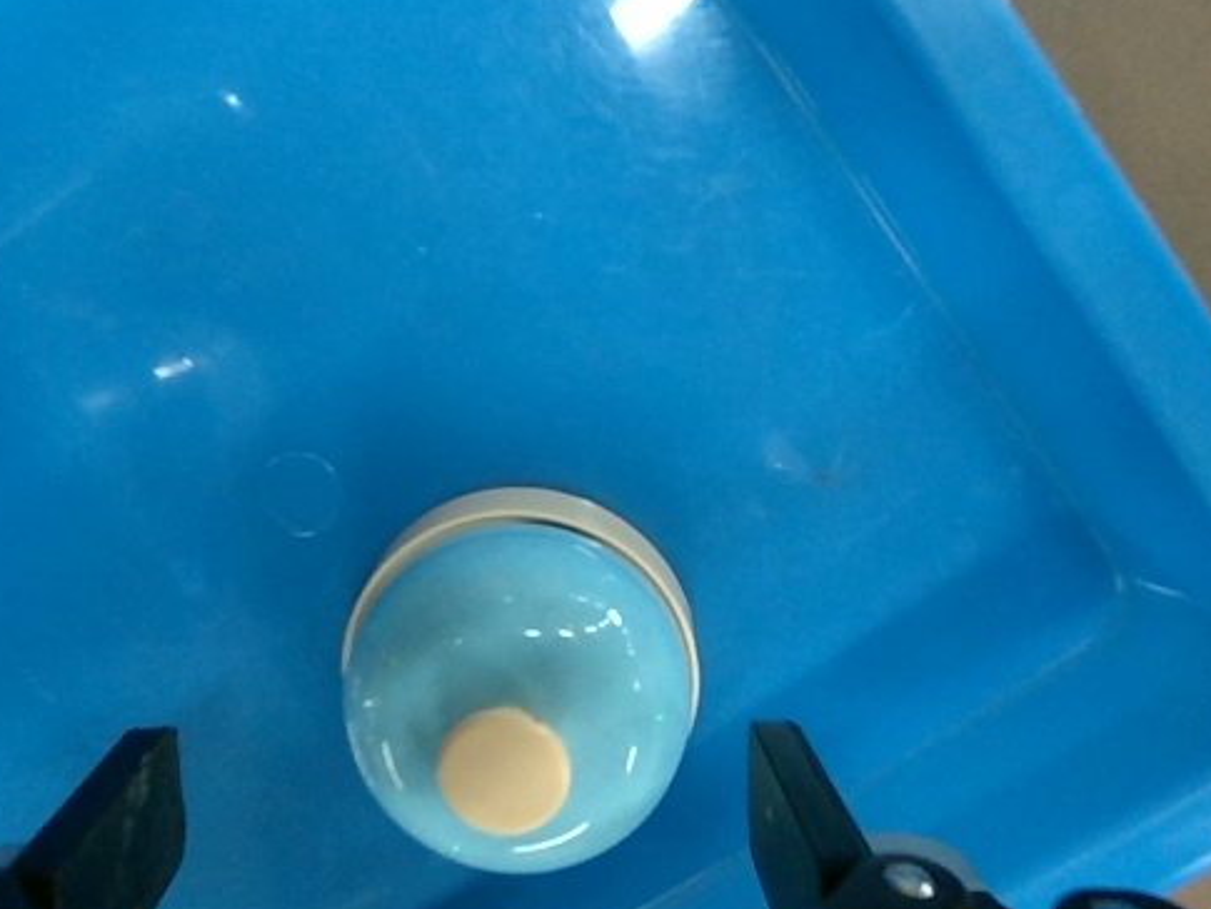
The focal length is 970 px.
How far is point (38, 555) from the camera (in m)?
0.19
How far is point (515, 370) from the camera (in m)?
0.18
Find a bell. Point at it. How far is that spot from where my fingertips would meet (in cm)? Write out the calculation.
Where the fingertips would meet: pixel (463, 742), depth ≈ 16.4 cm
Bell: pixel (518, 680), depth ≈ 13.9 cm
Ahead = object depth - fingertip depth = 13.9 - 16.4 = -2.5 cm
Right of the fingertips ≈ 0.9 cm
Down from the fingertips ≈ -1.8 cm
Distance = sqrt(ahead^2 + right^2 + down^2) = sqrt((-2.5)^2 + 0.9^2 + (-1.8)^2) = 3.2 cm
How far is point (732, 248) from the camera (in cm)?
16.9
